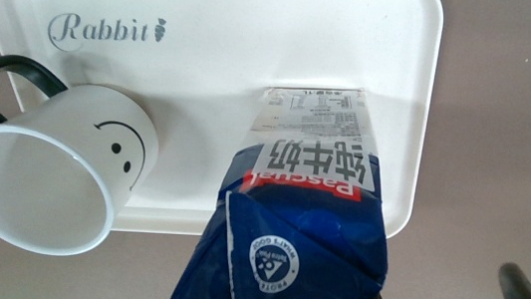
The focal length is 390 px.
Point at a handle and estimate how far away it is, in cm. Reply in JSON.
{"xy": [18, 64], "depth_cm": 25.5}
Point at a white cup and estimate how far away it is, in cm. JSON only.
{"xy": [76, 153], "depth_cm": 21.7}
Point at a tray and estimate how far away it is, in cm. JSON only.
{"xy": [193, 39], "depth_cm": 27.3}
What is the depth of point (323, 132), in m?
0.199
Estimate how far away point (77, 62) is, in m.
0.283
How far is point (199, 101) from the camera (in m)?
0.294
